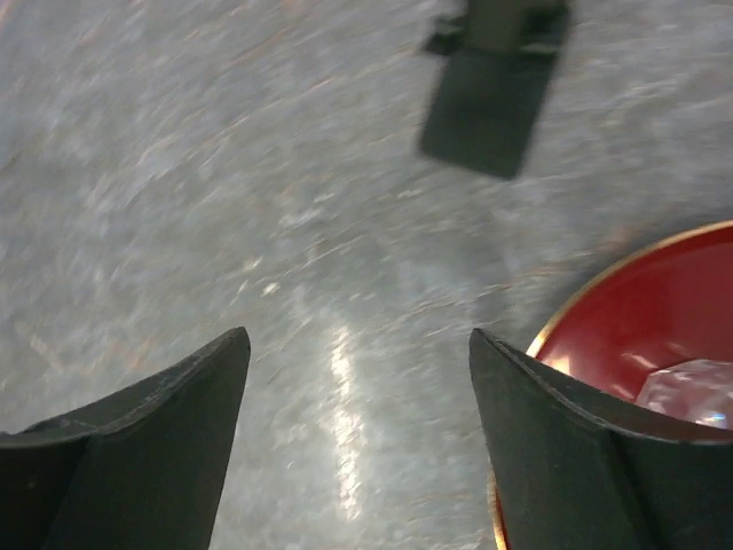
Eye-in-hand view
In this picture, how far from the camera is the spot at pixel (365, 344)?
30.7 centimetres
Would you say the spot at pixel (308, 187) is behind the spot at pixel (548, 385), depth-wise, from the camera's view? (Y/N)
Y
The spot at pixel (158, 81) — depth?
36.4 centimetres
So which is further, the spot at pixel (262, 212) or the spot at pixel (509, 217)?
the spot at pixel (262, 212)
Depth reading at the spot at pixel (297, 177)?
32.6 centimetres
Based on this photo, what's the distance between the spot at pixel (509, 217) and the spot at pixel (548, 385)?
20.7 centimetres
Distance from the spot at pixel (308, 187) to the spot at pixel (365, 344)?
11.9 centimetres
